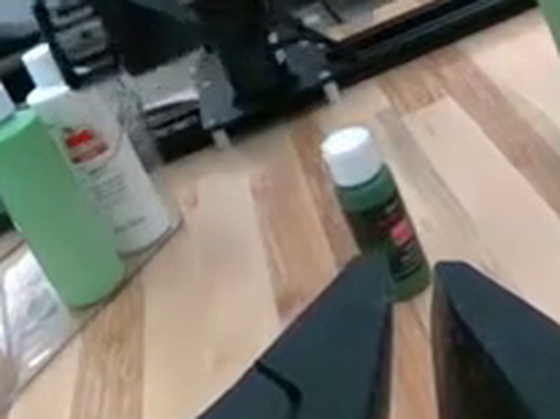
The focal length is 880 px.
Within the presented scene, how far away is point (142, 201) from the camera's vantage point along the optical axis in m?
0.662

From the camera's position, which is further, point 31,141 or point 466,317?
point 31,141

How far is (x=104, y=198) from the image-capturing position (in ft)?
2.111

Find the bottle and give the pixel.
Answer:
(374, 214)

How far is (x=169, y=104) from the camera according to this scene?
87.6cm

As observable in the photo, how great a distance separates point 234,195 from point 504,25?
29.7 cm

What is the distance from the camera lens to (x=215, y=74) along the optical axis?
854mm

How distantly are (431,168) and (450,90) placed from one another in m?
0.122

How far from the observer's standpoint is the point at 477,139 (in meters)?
0.621

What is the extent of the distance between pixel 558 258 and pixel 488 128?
0.176m

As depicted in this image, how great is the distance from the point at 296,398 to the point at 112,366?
50.8 cm

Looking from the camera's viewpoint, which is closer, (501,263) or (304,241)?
(501,263)

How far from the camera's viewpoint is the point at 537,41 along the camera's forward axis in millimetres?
719

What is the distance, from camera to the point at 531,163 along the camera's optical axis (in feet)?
1.855

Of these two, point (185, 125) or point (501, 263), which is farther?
point (185, 125)

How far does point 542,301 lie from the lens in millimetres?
452

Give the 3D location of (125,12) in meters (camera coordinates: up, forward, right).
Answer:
(0.104, 0.460, -0.080)

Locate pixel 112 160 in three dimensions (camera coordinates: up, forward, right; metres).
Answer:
(0.036, 0.636, -0.119)
